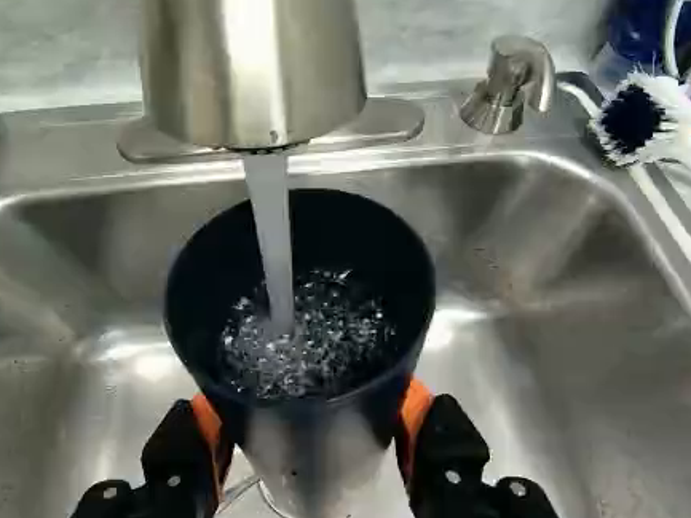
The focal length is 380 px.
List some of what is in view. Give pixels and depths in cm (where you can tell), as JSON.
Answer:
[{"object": "steel sink", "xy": [567, 329], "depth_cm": 37.7}, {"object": "scrub brush", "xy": [647, 120], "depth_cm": 32.2}, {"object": "dark cup", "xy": [321, 448]}, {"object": "soap dispenser", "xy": [509, 85], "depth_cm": 34.2}, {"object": "metal faucet", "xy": [251, 34], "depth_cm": 7.8}]

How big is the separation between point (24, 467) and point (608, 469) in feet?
1.698

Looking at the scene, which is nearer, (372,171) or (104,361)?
(372,171)

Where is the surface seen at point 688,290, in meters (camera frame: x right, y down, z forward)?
(0.239, 0.024, 0.286)

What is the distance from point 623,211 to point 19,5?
0.502 metres

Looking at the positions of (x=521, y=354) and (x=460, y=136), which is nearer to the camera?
(x=460, y=136)

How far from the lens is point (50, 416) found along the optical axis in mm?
333

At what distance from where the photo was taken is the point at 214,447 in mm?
132

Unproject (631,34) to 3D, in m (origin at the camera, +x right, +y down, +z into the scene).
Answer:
(0.250, -0.195, 0.383)

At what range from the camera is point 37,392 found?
0.323m

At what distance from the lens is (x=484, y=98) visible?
36.2 centimetres

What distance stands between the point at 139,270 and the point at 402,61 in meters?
0.327

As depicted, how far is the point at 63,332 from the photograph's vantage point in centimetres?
36.2

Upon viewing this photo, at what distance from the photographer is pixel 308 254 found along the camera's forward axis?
5.51 inches

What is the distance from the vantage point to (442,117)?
373 mm

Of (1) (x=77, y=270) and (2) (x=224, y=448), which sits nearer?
(2) (x=224, y=448)

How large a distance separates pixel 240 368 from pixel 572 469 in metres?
0.381

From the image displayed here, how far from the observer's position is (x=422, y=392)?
0.158 m
